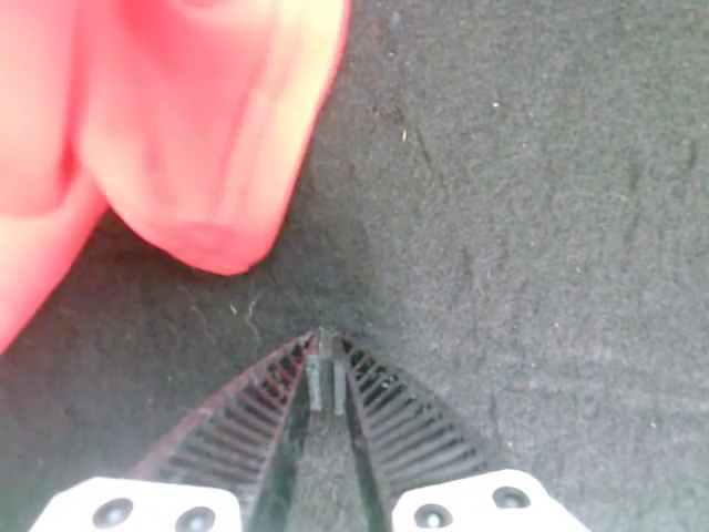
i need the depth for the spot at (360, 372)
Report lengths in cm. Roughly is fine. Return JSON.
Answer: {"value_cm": 11}
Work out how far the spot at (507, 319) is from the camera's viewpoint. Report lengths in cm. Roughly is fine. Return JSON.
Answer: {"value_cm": 13}
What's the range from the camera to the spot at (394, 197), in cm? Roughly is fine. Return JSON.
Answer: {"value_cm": 14}
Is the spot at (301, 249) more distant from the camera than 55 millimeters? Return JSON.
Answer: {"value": true}
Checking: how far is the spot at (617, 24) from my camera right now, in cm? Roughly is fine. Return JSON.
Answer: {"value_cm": 13}
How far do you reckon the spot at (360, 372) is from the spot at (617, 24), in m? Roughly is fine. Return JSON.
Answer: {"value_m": 0.11}
